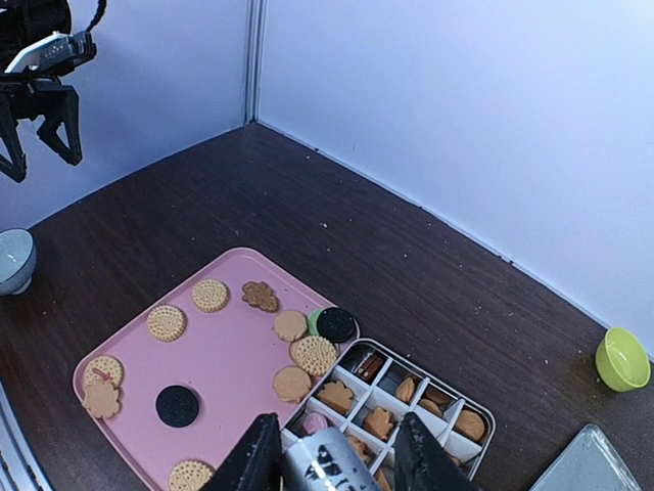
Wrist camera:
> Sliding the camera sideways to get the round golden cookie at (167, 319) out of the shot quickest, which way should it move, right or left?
right
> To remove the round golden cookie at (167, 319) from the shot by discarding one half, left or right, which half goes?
left
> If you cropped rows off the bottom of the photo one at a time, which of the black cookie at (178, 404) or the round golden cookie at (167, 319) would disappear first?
the black cookie
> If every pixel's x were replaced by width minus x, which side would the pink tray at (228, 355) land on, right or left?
right
